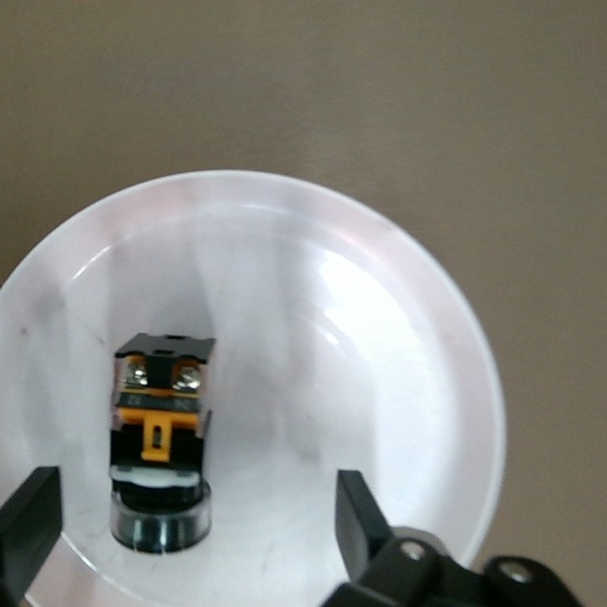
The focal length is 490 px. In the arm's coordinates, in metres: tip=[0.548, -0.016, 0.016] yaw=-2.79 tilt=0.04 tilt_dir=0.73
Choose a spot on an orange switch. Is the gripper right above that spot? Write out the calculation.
Orange switch: at (161, 424)
Spot straight below the gripper: (203, 483)
Offset right in the image ≈ -0.012 m
Offset up in the image ≈ 0.027 m
Image right, in the arm's axes = (cos(yaw), sin(yaw)) = (cos(-2.79), sin(-2.79)) = (-0.939, -0.344)
Image up, in the arm's axes = (-sin(yaw), cos(yaw)) = (0.344, -0.939)
Move = offset right × image right + offset up × image up = -0.012 × (-0.939, -0.344) + 0.027 × (0.344, -0.939) = (0.021, -0.021) m
New position = tip + move = (0.548, -0.016) + (0.021, -0.021) = (0.569, -0.037) m
Length of the move = √(0.021² + (-0.021)²) = 0.030 m
Lined up (within 0.02 m)? 0.030 ≥ 0.02, so no
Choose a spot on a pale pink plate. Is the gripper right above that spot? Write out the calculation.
Pale pink plate: at (361, 316)
Spot straight below the gripper: (203, 483)
Offset right in the image ≈ 0.055 m
Offset up in the image ≈ 0.054 m
Image right, in the arm's axes = (cos(yaw), sin(yaw)) = (cos(-2.79), sin(-2.79)) = (-0.939, -0.344)
Image up, in the arm's axes = (-sin(yaw), cos(yaw)) = (0.344, -0.939)
Move = offset right × image right + offset up × image up = 0.055 × (-0.939, -0.344) + 0.054 × (0.344, -0.939) = (-0.033, -0.070) m
New position = tip + move = (0.548, -0.016) + (-0.033, -0.070) = (0.515, -0.086) m
Length of the move = √((-0.033)² + (-0.070)²) = 0.077 m
Lined up (within 0.02 m)? 0.077 ≥ 0.02, so no
